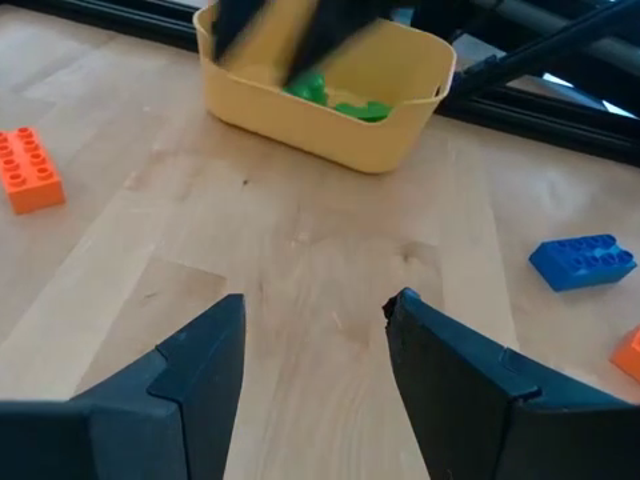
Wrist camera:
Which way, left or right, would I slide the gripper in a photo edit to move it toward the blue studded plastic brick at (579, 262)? Right.
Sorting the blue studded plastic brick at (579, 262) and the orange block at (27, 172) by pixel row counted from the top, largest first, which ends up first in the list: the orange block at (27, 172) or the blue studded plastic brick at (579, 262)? The blue studded plastic brick.
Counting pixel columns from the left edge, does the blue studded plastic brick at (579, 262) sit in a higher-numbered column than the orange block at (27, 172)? Yes.
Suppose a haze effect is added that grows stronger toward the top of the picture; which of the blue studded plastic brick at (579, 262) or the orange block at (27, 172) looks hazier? The orange block.
